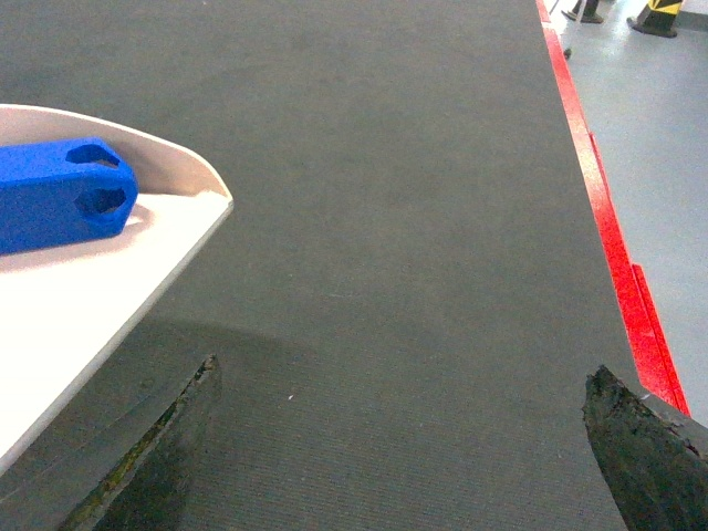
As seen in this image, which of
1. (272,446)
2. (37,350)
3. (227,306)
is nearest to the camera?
(37,350)

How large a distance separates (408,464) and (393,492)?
0.073ft

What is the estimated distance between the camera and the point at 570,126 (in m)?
0.666

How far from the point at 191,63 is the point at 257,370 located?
548 mm

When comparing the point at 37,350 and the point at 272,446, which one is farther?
the point at 272,446

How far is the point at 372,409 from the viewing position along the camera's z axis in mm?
330

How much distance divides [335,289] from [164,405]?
12.80 inches

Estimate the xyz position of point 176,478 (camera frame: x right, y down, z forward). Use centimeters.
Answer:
(-3.5, 3.8, 8.2)

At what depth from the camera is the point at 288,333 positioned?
0.368 m

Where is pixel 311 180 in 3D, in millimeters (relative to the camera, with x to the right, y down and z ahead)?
(-59, -106, 514)

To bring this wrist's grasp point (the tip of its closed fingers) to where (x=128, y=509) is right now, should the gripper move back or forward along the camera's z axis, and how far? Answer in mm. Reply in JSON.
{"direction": "back", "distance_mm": 33}

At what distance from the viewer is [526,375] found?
36.4 cm

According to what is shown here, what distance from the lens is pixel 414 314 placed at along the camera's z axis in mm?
394

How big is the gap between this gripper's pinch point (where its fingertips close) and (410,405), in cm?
24.8

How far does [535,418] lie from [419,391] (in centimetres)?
9.1

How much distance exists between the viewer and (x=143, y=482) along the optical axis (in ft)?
0.235

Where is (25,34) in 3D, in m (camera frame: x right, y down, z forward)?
(-0.518, -0.366, 0.681)

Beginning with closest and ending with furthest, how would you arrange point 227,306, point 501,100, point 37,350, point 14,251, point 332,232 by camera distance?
point 37,350
point 14,251
point 227,306
point 332,232
point 501,100

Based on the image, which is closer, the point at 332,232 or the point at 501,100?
the point at 332,232

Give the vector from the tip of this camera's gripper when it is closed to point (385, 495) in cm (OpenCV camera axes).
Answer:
(0.6, 12.5, 19.2)

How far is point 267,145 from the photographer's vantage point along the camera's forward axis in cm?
55.2

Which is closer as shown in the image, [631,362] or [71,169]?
[71,169]

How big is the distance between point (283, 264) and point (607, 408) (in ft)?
1.156

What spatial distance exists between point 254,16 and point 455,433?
818 millimetres

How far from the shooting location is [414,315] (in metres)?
0.393

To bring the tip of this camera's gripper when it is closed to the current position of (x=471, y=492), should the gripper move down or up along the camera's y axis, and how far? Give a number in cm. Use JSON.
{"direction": "down", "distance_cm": 12.7}

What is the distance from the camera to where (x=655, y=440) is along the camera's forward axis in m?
0.080
